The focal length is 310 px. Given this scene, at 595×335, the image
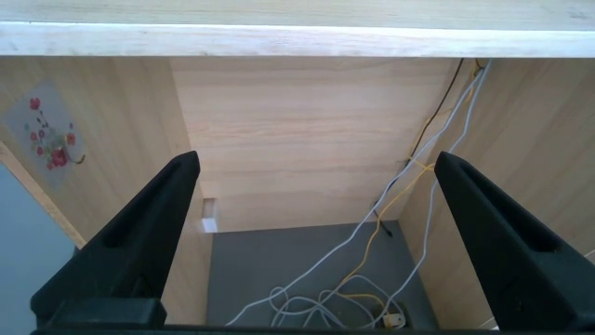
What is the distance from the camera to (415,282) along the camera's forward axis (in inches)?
41.65

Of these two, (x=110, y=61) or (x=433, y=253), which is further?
(x=433, y=253)

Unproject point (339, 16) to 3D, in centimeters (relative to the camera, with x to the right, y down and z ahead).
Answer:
(2.9, -10.2, 19.0)

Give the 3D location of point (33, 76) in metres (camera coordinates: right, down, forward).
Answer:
(-0.210, -0.081, 0.243)

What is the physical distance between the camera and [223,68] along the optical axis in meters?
0.66

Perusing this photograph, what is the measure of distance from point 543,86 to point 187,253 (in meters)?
0.85

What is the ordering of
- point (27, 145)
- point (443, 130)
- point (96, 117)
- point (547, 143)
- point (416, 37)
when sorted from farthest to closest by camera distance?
point (443, 130) → point (547, 143) → point (96, 117) → point (27, 145) → point (416, 37)

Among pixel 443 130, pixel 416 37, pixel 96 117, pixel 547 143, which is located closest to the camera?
pixel 416 37

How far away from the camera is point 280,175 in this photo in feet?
3.09

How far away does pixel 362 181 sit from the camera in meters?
1.02

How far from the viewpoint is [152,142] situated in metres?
0.51

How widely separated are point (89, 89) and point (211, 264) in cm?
82.3

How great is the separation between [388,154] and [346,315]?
1.747 feet

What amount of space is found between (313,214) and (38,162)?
0.93m

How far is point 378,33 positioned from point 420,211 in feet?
3.10

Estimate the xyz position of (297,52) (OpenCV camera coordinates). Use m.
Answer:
(0.002, -0.079, 0.191)

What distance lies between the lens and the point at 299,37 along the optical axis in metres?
0.18

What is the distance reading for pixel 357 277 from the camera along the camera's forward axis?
1.05 meters

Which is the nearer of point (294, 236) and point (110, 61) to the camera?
point (110, 61)

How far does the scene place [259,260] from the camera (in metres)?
1.07

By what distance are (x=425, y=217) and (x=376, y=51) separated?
0.92 m

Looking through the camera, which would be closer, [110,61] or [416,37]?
[416,37]

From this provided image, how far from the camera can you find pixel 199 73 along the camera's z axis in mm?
660
